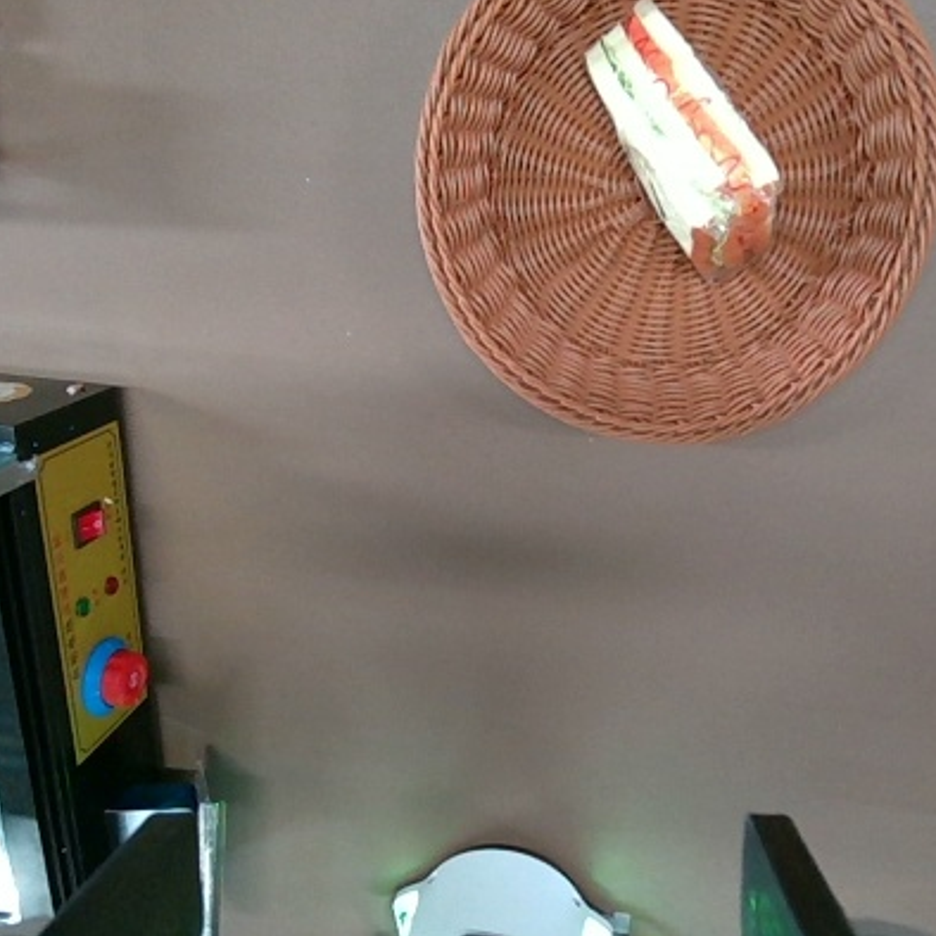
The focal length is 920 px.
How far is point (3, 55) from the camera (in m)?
0.591
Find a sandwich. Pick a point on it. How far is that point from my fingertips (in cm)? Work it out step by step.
Where the fingertips would meet: at (479, 827), depth ≈ 16.3 cm
Sandwich: at (702, 165), depth ≈ 45.1 cm
Forward = object depth − fingertip depth = 45.1 − 16.3 = 28.8 cm
Right of the fingertips ≈ 8.8 cm
Down from the fingertips ≈ -23.3 cm
Distance = √(forward² + right² + down²) = √(28.8² + 8.8² + (-23.3)²) = 38.1 cm
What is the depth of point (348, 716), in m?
0.741
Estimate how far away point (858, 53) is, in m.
0.499
